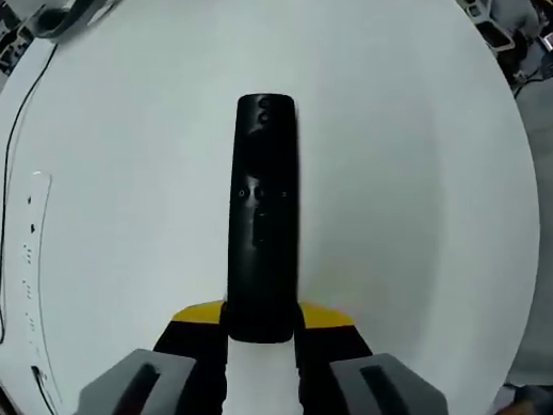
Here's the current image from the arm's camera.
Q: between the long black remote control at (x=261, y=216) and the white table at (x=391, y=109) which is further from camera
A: The white table.
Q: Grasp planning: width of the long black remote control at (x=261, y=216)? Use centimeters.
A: 3.7 cm.
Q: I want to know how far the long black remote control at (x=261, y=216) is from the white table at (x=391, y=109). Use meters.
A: 0.138 m.
